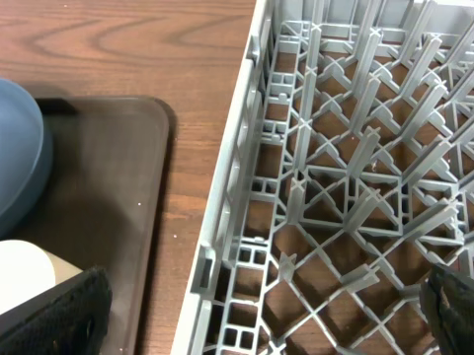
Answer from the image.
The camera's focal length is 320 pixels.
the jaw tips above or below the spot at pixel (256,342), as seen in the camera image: above
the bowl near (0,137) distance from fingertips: 15.9in
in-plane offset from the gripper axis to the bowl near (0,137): 11.7in to the left, then 1.5in down
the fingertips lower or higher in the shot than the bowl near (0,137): lower
